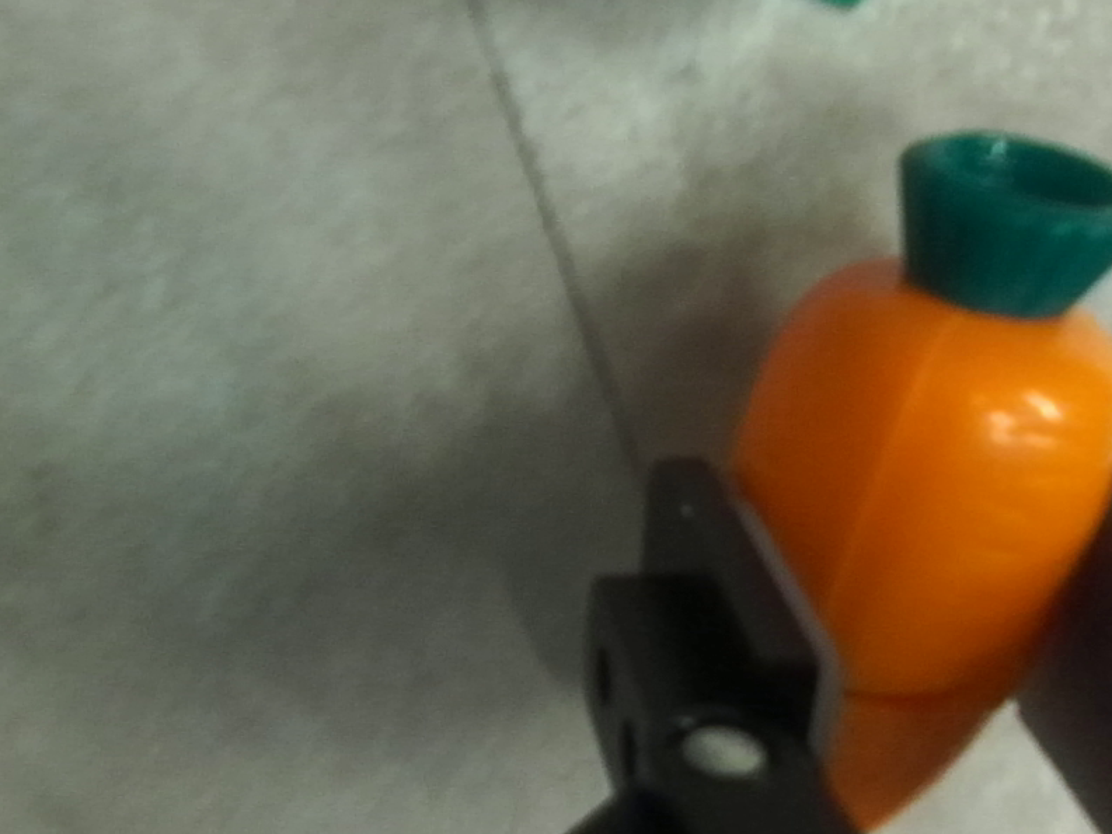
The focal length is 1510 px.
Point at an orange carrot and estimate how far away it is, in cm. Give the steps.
Position in the image: (934, 459)
Opposite edges: (757, 381), (1083, 547)
Span in pixels = √((1083 - 757)² + (547 - 381)²) = 366 px
Actual span ≈ 3.3 cm
Distance from the camera = focal length × actual span / span in pixels = 1510 × 3.3 / 366 = 13.6 cm
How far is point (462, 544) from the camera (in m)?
0.186
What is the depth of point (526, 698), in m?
0.199
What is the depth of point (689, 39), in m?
0.151
